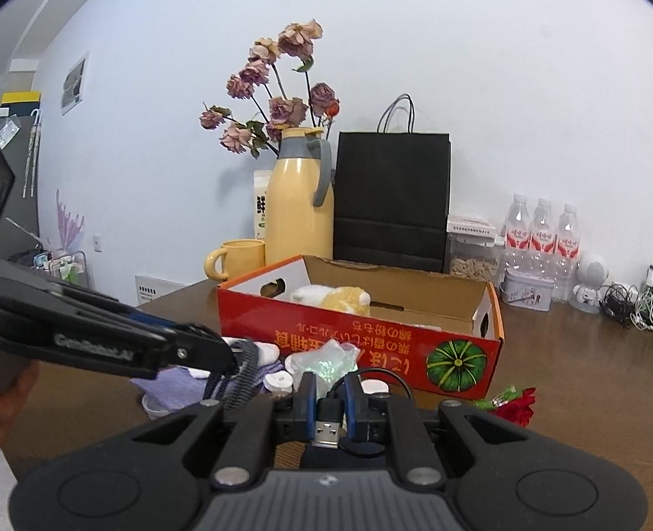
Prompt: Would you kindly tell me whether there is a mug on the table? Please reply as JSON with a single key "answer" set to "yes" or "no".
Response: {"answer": "yes"}

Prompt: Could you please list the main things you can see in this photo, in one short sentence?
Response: A robot gripper, a red cardboard box, a jug, a mug, a black paper bag, water bottles, flowers and cables are in view.

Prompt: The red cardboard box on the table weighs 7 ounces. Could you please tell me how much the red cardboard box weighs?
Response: 7 ounces

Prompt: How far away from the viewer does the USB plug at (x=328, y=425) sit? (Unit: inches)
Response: The USB plug at (x=328, y=425) sits 3.9 in from the camera.

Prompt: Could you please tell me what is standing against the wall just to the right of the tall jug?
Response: A black paper bag

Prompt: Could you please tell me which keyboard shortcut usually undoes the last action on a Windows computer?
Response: Ctrl+Z

